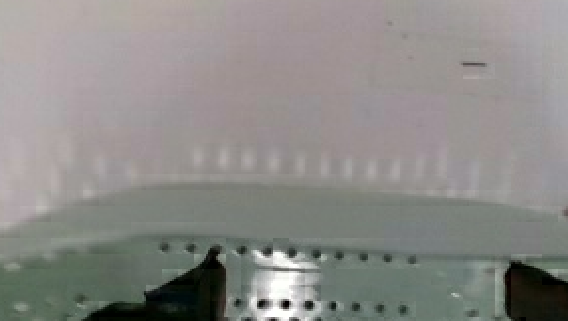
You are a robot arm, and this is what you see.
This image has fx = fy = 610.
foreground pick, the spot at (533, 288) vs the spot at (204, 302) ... the spot at (204, 302)
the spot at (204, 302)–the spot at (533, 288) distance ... 8 cm
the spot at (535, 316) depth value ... 16 cm
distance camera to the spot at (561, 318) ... 15 cm
